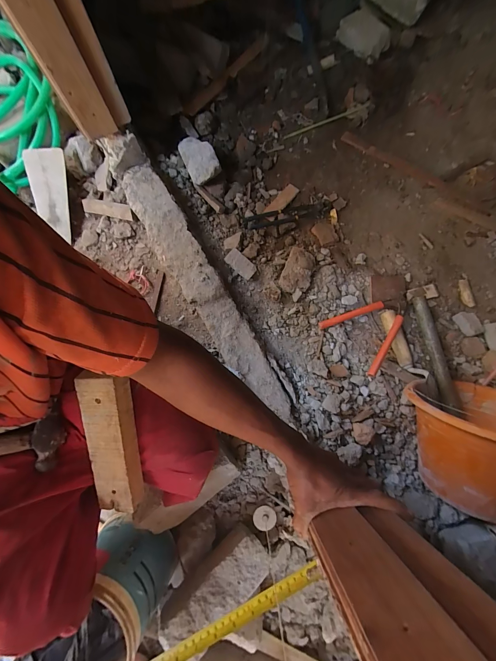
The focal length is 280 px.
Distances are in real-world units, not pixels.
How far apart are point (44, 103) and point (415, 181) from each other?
0.961 meters

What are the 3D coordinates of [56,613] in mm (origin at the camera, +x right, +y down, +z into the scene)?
(-226, 334, 329)

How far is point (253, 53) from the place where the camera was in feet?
2.668

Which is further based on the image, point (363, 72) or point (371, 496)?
point (363, 72)

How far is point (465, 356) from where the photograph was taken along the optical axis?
622 mm

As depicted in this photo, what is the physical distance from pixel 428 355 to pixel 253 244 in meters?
0.473

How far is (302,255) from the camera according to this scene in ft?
2.156

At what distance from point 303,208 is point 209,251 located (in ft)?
0.869

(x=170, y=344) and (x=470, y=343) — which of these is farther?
(x=470, y=343)

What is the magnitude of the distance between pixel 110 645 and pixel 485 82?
153.4 centimetres

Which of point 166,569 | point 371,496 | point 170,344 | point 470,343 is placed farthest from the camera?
point 470,343

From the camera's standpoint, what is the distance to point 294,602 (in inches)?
21.85

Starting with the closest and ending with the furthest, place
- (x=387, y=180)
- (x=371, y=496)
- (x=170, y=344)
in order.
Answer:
(x=170, y=344), (x=371, y=496), (x=387, y=180)

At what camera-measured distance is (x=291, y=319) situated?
2.135 feet

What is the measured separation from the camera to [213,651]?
0.542 meters

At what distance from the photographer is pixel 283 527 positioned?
574 millimetres

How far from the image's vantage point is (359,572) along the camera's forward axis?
263 millimetres

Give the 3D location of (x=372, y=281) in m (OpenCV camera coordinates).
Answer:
(0.298, -0.118, 0.668)

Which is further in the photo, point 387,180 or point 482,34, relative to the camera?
point 482,34

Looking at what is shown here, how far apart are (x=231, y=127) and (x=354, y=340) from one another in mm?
683

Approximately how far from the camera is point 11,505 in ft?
1.141

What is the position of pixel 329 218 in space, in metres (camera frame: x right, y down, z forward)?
(0.204, -0.282, 0.699)

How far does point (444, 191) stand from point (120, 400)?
2.884 feet
